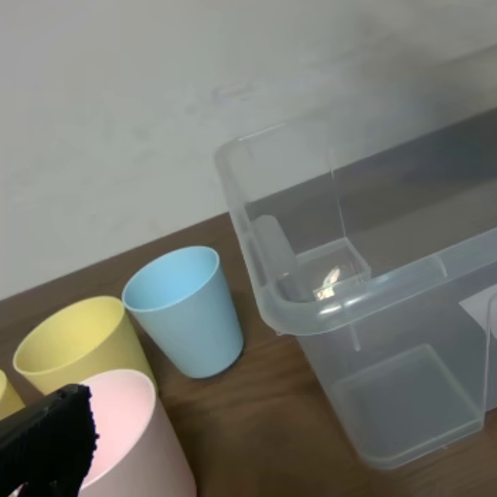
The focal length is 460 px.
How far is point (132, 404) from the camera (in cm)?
26.5
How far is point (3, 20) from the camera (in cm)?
47.3
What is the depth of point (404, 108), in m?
0.438
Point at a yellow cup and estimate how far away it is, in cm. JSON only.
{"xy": [75, 340], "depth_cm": 34.7}
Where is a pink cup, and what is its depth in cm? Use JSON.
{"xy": [140, 467], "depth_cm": 21.9}
